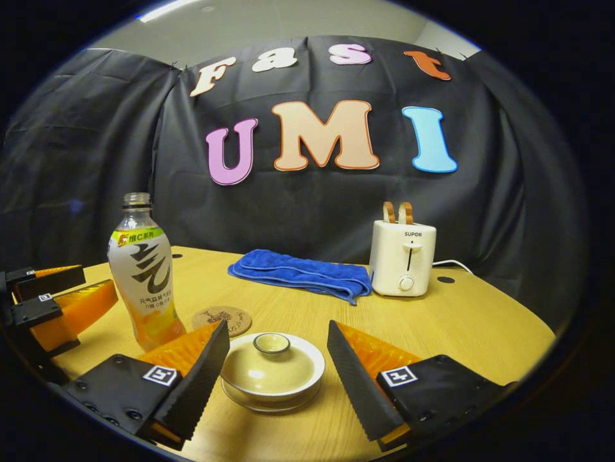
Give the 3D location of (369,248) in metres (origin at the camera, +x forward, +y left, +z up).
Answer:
(0.712, -0.224, -0.070)

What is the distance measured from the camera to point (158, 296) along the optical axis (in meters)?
0.131

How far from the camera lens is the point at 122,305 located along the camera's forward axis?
24.2 cm

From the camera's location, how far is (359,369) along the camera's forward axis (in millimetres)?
78

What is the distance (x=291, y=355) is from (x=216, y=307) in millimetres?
231

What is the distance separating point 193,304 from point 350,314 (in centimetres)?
28.8

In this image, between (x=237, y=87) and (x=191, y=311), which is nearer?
(x=191, y=311)

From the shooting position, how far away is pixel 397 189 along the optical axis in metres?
0.667

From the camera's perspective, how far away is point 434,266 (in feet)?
2.025

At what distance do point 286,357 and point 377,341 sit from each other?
7.2 cm

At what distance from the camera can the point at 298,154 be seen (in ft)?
2.408

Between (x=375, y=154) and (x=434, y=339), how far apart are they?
0.673m

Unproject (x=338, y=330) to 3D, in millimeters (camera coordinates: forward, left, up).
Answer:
(130, -24, -80)

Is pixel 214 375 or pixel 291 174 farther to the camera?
pixel 291 174

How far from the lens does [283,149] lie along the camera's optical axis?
0.745m

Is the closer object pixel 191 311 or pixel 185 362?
pixel 185 362

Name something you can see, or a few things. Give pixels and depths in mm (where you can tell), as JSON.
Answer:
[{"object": "toaster", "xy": [403, 256], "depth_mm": 373}, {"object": "folded blue cloth", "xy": [302, 274], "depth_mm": 459}, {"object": "wooden worktop", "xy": [468, 327]}, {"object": "lid", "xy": [271, 344], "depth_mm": 137}, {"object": "lidded teacup", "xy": [273, 369], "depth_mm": 118}, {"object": "round coaster", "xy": [219, 313], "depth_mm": 286}]

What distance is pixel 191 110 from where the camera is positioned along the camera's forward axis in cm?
85.2
